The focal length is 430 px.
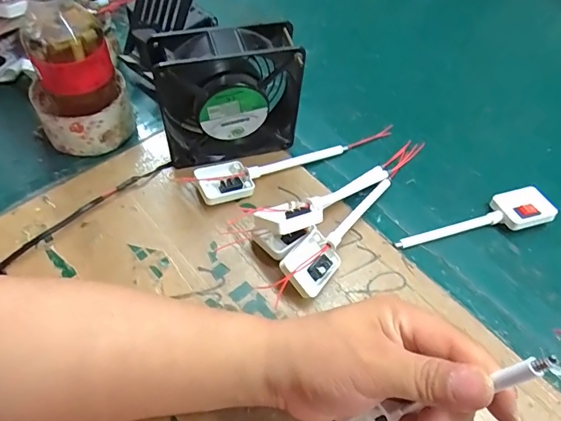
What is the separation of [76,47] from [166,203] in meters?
0.145

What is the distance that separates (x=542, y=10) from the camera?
2.149 feet

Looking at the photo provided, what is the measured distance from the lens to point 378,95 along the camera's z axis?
0.503 m

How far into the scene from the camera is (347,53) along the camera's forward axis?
0.548m

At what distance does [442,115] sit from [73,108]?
1.241 feet

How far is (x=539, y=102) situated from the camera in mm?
513

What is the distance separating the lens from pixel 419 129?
469 millimetres

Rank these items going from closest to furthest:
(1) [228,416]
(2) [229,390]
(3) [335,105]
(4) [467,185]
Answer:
1. (2) [229,390]
2. (1) [228,416]
3. (4) [467,185]
4. (3) [335,105]

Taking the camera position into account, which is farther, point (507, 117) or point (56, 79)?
point (507, 117)

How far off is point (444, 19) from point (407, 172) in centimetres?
38.2

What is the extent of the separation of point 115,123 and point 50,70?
2.78 inches

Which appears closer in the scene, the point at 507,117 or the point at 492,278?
the point at 492,278

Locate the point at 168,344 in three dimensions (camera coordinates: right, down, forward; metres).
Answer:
(-0.065, 0.078, 0.253)

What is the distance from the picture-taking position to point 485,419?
311 millimetres

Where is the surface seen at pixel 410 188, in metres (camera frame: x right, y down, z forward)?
(0.127, -0.021, 0.425)

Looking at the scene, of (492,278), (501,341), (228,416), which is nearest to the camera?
(228,416)

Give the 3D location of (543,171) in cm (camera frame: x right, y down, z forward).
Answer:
(27.1, -4.1, 44.7)

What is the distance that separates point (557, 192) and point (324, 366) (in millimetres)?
340

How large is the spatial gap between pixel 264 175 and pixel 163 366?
0.688ft

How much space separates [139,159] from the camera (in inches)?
16.50

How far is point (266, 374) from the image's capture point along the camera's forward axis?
0.821 ft

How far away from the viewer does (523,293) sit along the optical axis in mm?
375

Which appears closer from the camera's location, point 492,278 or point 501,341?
point 501,341
